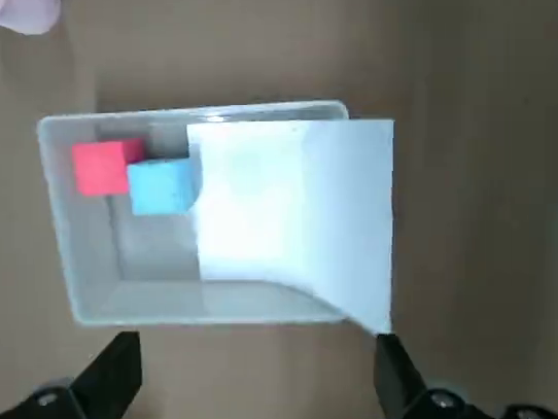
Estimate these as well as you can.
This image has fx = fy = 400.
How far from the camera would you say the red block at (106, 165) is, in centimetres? 45.5 centimetres, roughly.
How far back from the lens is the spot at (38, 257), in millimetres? Somewhere near 556 millimetres.
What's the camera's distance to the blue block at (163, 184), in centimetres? Looks like 45.8 centimetres.
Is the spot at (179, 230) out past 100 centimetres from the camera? no
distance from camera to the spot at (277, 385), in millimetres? Roughly 582 millimetres.
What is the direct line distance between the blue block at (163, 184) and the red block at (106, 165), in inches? ~2.7 inches
